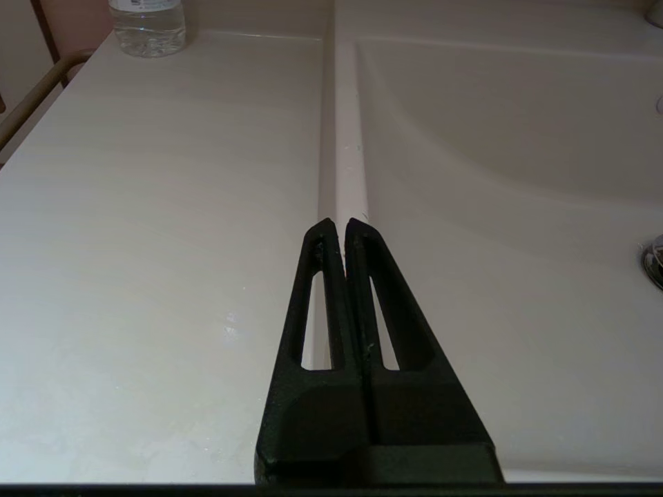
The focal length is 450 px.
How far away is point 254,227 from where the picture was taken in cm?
30.8

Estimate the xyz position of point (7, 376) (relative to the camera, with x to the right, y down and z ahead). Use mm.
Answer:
(-168, 67, 219)

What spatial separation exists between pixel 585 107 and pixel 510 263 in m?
0.157

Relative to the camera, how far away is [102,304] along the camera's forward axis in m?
0.255

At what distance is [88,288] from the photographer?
10.30 inches

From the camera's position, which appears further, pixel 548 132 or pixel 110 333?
pixel 548 132

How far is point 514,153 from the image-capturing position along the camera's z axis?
38.8 cm

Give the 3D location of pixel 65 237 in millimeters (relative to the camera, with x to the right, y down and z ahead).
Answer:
(-178, -8, 288)

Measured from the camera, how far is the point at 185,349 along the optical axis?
240 millimetres

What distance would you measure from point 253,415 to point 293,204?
15.7 cm

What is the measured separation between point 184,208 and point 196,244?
3.7cm

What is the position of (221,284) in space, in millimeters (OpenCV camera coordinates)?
(-68, 22, 273)

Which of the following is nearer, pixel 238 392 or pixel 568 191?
pixel 238 392

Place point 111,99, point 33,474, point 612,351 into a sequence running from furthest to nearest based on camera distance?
1. point 111,99
2. point 612,351
3. point 33,474

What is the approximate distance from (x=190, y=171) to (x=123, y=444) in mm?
208

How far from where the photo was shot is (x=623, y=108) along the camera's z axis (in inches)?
15.12

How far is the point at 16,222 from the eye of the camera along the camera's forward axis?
295 mm

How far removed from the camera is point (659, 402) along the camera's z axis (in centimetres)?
26.7

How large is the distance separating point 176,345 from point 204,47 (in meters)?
0.374

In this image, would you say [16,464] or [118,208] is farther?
[118,208]

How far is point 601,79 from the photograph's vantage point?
1.226 ft

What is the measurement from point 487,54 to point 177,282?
0.915 feet

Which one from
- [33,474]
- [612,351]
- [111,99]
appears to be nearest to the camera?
[33,474]
